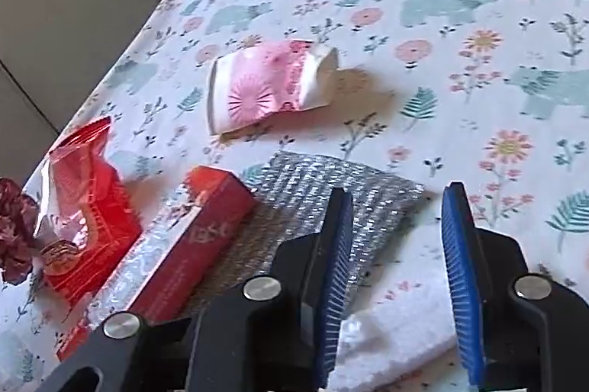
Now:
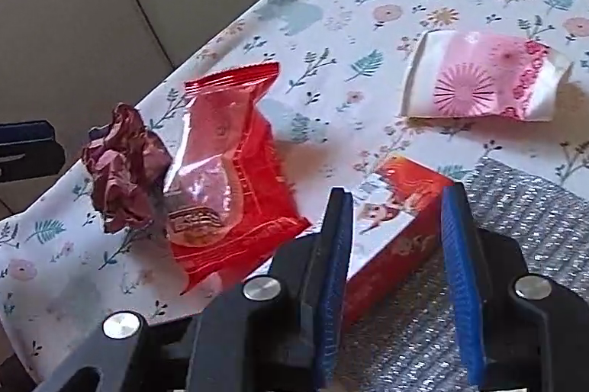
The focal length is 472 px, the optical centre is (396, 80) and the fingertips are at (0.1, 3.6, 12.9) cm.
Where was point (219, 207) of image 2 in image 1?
[76, 239]
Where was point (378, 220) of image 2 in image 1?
[178, 218]
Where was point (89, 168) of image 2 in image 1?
out of view
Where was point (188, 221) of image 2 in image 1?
[53, 254]
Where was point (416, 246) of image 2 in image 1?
[215, 234]
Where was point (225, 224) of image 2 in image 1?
[80, 251]
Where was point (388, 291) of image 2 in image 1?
[201, 275]
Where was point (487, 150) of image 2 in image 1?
[282, 145]
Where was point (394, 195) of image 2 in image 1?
[190, 196]
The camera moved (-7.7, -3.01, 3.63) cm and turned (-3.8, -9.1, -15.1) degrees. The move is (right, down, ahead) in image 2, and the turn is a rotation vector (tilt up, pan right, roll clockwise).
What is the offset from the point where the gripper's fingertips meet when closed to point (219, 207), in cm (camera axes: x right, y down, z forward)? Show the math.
Same point in image 1: (76, 239)
Lens distortion: large, but it has little effect on this depth
Corrected for the turn = (76, 239) rotated by (3.8, 9.1, 15.1) degrees = (156, 123)
Disparity in y = 123 - 207 = -84 px
Pixels from centre = 123 - 80 = 43 px
Depth = (focal length × move down - pixels from centre × move ahead) / disparity = (472 × (-3.01) - 43 × 3.63) / (-84) = (-1420.72 - 156.09) / (-84) = -1576.81 / (-84) = 18.8 cm
Right of the camera ≈ -7.6 cm
Down from the camera ≈ 5.5 cm
From the fingertips = (right, down, depth) - fingertips = (-7.6, 5.5, 18.8) - (0.1, 3.6, 12.9) = (-7.7, 1.9, 5.9) cm
Is that point where the fingertips would close? no
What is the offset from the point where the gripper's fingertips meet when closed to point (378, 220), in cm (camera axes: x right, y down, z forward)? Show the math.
Same point in image 1: (178, 218)
Lens distortion: too large to triangulate
Estimated depth ≈ 18.7 cm
Right of the camera ≈ -0.8 cm
Down from the camera ≈ 5.7 cm
From the fingertips = (right, down, depth) - fingertips = (-0.8, 5.7, 18.7) - (0.1, 3.6, 12.9) = (-0.9, 2.1, 5.8) cm
Is that point where the fingertips would close? no
